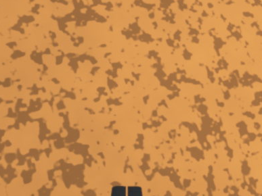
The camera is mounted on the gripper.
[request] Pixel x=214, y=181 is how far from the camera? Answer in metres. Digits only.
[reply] 0.299
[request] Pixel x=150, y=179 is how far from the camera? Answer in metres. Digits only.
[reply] 0.287
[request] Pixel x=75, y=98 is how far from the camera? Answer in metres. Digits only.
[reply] 0.294
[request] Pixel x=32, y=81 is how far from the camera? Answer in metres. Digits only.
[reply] 0.290
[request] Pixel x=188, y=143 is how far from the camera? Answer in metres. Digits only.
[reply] 0.305
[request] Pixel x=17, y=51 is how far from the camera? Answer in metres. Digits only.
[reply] 0.296
